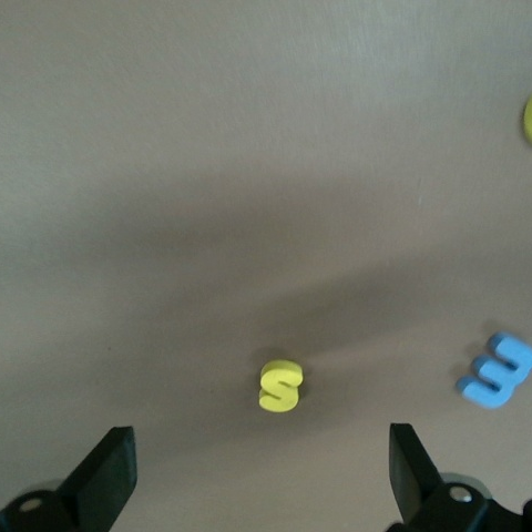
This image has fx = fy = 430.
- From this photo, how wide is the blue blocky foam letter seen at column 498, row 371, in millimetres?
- 23 millimetres
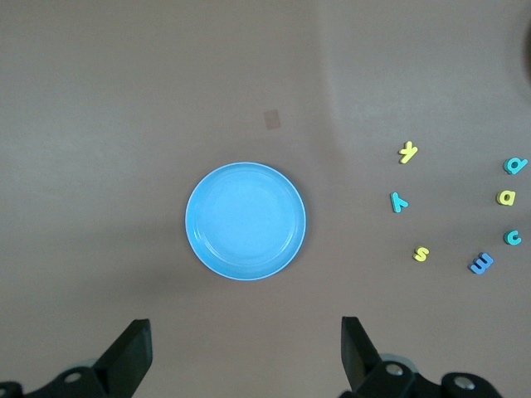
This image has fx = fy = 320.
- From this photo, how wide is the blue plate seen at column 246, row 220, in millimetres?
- 199 millimetres
